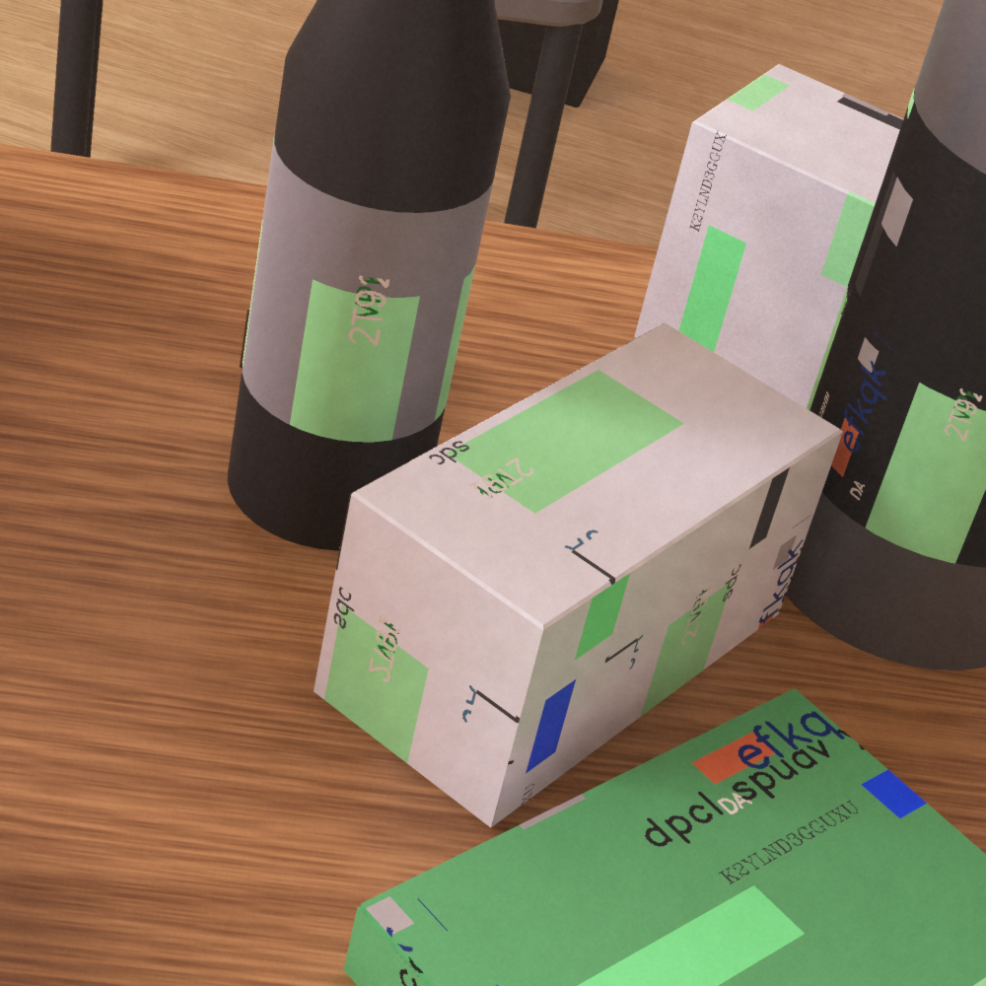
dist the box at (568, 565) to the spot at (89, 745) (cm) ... 13.1
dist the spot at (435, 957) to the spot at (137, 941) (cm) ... 7.2
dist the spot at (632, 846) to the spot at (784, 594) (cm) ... 13.5
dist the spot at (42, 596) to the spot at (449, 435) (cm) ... 15.1
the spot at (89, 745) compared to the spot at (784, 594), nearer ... spot at (89, 745)
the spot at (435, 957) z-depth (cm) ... 49.0
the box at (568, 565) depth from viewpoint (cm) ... 53.4
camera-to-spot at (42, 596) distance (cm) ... 59.3
